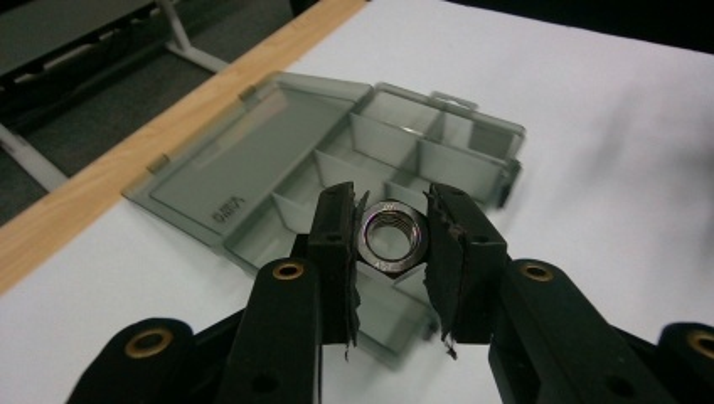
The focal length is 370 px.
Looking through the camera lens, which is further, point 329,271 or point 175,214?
point 175,214

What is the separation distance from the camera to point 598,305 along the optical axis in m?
0.230

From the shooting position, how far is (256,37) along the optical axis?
1.706 m

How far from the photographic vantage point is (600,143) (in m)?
0.314

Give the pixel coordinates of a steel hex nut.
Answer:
[389,238]

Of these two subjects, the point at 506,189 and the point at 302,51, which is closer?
the point at 506,189

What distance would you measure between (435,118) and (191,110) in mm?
289

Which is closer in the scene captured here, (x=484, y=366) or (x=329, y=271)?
(x=329, y=271)

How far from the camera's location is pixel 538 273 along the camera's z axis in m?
0.070

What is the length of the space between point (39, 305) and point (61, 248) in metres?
0.059

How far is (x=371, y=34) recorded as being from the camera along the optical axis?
0.450 m

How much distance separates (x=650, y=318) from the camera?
8.77 inches

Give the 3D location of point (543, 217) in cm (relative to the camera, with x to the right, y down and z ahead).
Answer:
(14.1, 1.2, 27.2)

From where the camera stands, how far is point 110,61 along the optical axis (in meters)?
1.682

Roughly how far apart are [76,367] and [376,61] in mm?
380

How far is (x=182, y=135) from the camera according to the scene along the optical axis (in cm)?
39.4

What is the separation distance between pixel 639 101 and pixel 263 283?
0.414 metres

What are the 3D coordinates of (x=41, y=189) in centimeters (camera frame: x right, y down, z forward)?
(-107.1, -4.1, 123.2)
